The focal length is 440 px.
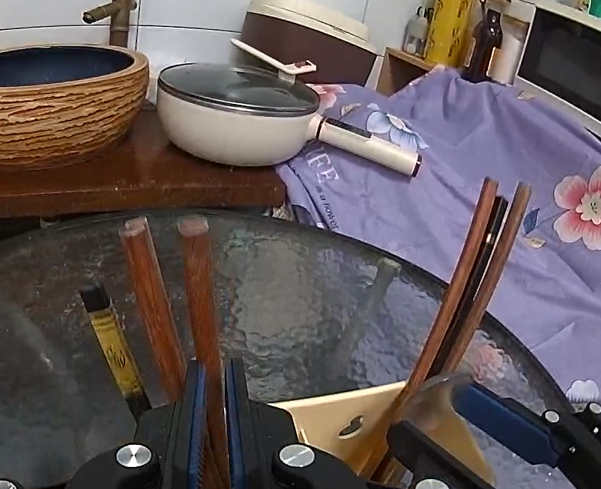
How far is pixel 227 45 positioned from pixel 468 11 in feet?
2.10

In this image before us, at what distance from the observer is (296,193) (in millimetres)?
724

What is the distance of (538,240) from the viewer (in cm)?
72.9

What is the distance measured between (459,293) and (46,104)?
55.3 cm

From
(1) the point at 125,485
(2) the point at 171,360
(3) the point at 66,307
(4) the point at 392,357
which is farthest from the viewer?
(4) the point at 392,357

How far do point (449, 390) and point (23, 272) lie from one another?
43.1 centimetres

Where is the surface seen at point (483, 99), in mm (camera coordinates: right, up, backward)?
(426, 324, -896)

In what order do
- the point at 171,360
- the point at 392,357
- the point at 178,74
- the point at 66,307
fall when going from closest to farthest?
1. the point at 171,360
2. the point at 66,307
3. the point at 392,357
4. the point at 178,74

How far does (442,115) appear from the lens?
3.138 feet

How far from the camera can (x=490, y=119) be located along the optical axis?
0.87m

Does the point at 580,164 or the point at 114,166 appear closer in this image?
the point at 114,166

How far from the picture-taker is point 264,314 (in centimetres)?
44.9

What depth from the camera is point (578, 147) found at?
728 mm

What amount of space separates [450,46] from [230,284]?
919 mm

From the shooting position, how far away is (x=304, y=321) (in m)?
0.46

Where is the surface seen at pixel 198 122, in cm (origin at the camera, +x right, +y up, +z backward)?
(-15.1, 18.8, -63.4)

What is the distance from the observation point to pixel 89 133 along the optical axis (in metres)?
0.58

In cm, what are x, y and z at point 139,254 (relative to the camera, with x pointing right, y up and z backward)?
(-4.4, -0.3, -11.5)

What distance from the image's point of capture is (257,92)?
68.4 centimetres

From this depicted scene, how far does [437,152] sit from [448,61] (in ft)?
1.31

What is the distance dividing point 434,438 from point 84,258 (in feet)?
1.35

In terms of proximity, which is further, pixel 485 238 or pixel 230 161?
pixel 230 161

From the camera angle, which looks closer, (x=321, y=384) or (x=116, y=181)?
(x=321, y=384)
